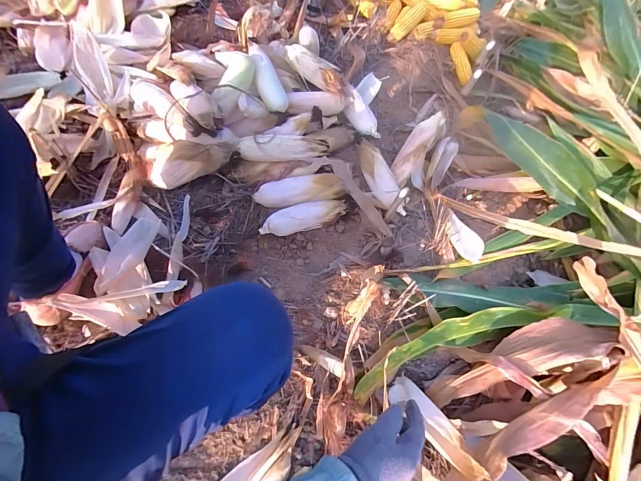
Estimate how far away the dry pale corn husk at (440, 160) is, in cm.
95.1
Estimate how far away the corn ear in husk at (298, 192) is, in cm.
81.8
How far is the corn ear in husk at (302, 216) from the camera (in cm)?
79.2
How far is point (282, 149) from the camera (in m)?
0.78
